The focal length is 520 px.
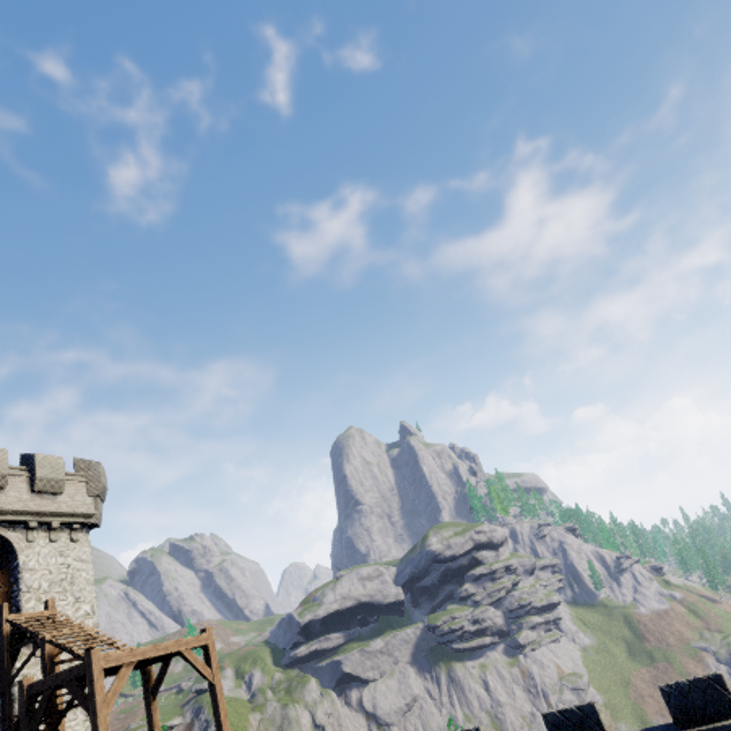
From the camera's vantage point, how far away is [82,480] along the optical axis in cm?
2604

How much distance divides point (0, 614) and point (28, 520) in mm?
5347

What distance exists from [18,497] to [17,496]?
0.10 meters

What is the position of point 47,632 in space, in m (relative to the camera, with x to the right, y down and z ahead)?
(-10.98, 9.40, 17.37)

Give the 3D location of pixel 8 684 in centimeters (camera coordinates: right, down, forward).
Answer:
(-1236, 1121, 1723)

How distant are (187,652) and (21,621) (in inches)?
298

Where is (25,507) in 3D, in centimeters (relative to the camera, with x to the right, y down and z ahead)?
(-1515, 656, 2309)

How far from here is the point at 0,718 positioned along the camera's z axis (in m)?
18.5

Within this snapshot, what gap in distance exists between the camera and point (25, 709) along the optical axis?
13.4 metres

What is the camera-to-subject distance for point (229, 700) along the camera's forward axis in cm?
7454

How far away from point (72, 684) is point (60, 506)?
44.2 feet

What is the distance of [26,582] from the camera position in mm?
21705

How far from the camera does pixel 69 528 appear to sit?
24716 mm

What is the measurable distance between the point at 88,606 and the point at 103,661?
12741mm

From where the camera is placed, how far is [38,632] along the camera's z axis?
56.3 ft

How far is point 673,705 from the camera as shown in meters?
10.6

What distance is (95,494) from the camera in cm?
2601
